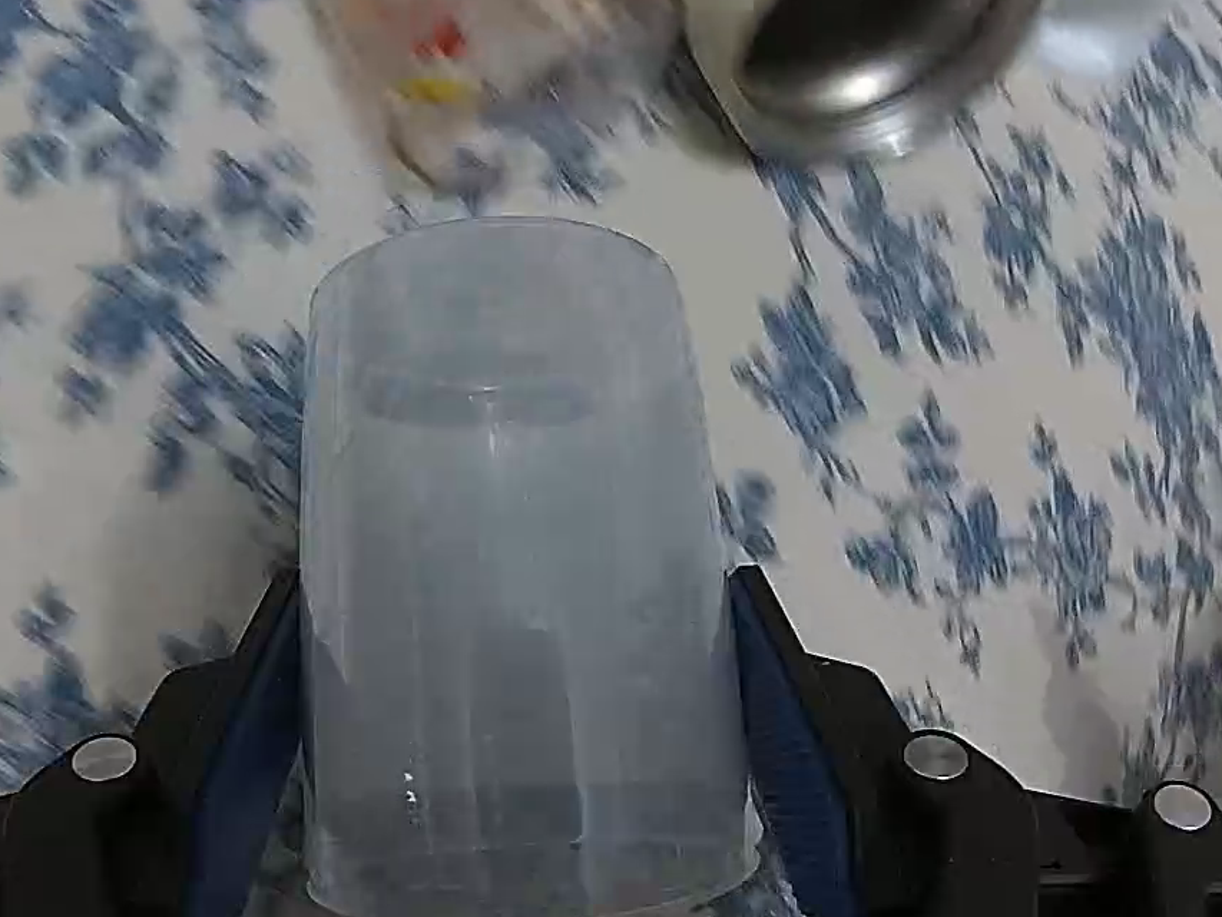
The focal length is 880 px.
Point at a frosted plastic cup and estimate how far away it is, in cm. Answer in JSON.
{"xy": [527, 752], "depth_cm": 8.4}
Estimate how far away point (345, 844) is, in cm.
8.5
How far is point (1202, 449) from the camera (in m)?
0.209
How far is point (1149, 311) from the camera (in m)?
0.227
